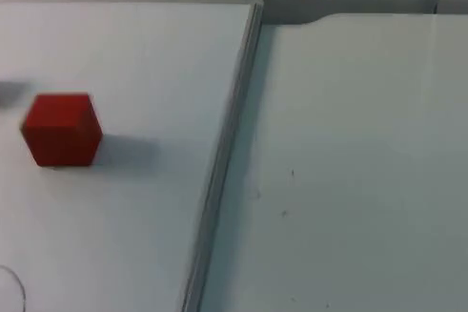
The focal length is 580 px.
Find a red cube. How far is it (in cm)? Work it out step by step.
Position in the image: (62, 131)
Edge pixels: (61, 93), (61, 166)
Span in pixels = 166 − 93 = 73 px
Physical span ≈ 6.7 cm
Distance = focal length × physical span / span in pixels = 580 × 6.7 / 73 = 53.2 cm
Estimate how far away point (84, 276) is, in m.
0.468
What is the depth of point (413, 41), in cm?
68.6
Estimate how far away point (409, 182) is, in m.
0.534
